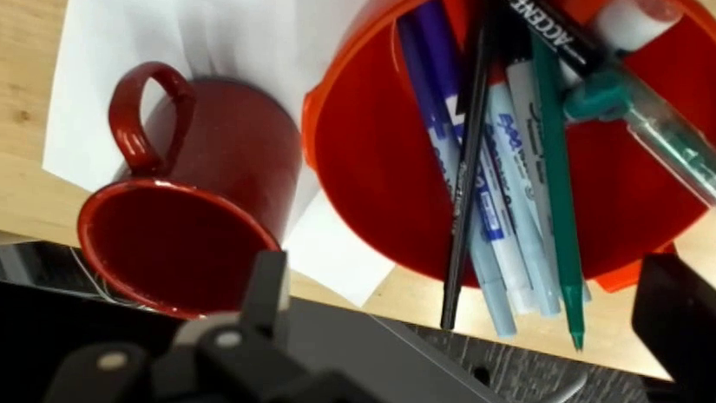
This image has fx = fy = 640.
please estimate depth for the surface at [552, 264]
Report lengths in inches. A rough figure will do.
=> I'd estimate 9 in.
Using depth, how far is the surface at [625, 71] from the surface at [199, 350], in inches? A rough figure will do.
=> 6 in
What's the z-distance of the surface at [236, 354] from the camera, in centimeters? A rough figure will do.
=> Approximately 11 cm.
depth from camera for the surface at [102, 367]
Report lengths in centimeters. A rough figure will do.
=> 10 cm, roughly.
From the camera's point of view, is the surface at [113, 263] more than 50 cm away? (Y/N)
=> N.
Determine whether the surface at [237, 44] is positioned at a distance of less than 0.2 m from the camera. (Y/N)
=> N.
